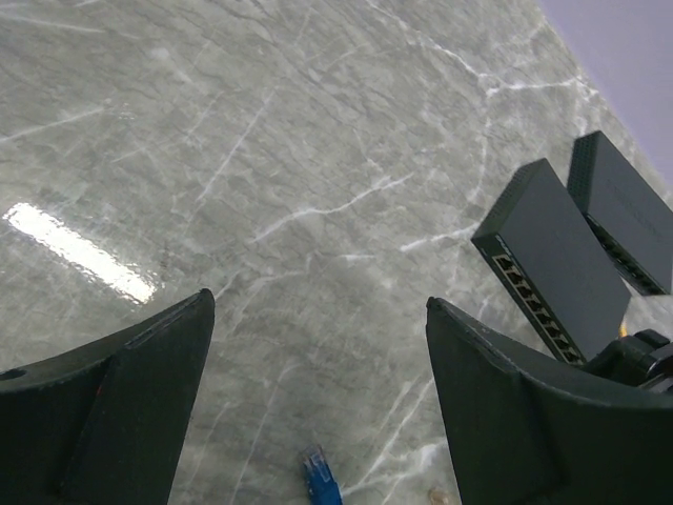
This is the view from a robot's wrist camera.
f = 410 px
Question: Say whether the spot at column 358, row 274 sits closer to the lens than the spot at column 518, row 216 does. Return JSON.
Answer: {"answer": true}

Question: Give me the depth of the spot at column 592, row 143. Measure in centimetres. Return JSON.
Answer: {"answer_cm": 39.2}

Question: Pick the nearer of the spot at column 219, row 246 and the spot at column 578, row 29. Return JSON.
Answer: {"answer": "spot at column 219, row 246"}

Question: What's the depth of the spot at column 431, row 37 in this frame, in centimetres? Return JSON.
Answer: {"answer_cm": 32.5}

